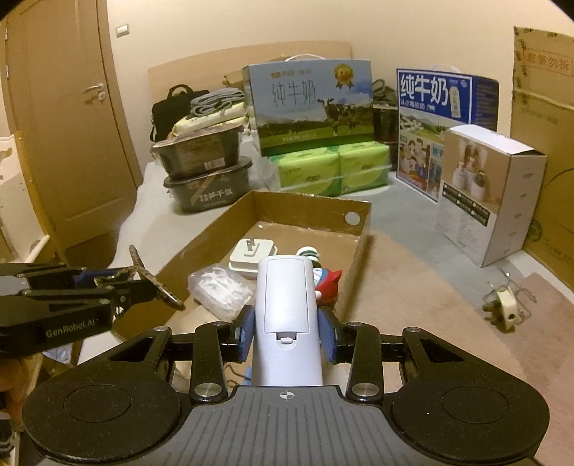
* **camera-to-spot at pixel [267, 377] distance:** 0.115 m
* **depth to the spot at pixel [485, 327]:** 0.251 m
* **the spot at pixel [137, 210] depth estimate:** 0.658 m
* **the spot at pixel [137, 210] to the spot at pixel [455, 270] straight line:** 0.749 m
* **the spot at pixel [365, 46] farther than the spot at pixel [301, 286] by:** 1.174 m
* **camera proximity the spot at pixel [455, 270] vs the spot at pixel [172, 113]:** the spot at pixel [455, 270]
